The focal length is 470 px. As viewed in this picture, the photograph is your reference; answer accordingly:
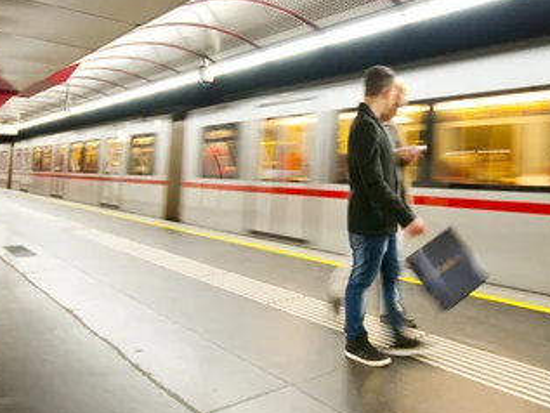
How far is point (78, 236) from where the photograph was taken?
814 centimetres

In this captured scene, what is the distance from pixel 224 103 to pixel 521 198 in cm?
598

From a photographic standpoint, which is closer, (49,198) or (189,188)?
(189,188)

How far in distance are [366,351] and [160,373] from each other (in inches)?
49.2

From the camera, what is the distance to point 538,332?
355cm

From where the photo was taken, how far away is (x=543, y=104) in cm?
430

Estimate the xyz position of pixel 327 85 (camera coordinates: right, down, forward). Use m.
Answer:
(0.77, -1.75, 6.67)

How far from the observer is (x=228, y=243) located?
7655mm

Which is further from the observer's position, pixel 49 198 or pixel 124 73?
pixel 49 198

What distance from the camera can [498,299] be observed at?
4404mm

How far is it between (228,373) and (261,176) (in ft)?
17.3

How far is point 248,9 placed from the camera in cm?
606

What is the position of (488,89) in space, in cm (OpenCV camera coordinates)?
(226, -124, 469)

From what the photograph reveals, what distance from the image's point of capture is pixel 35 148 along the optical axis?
1949 cm

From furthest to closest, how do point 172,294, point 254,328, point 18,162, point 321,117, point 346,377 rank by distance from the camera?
point 18,162 → point 321,117 → point 172,294 → point 254,328 → point 346,377

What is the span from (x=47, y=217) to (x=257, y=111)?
5.66 m

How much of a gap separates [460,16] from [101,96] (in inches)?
395

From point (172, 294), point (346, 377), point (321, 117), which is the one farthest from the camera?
point (321, 117)

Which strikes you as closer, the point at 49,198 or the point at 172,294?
the point at 172,294

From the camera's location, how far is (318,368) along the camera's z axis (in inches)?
119

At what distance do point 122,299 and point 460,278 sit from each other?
9.81 ft

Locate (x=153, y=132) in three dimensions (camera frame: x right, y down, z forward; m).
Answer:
(-2.76, -1.75, 11.24)

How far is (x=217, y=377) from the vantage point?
290cm
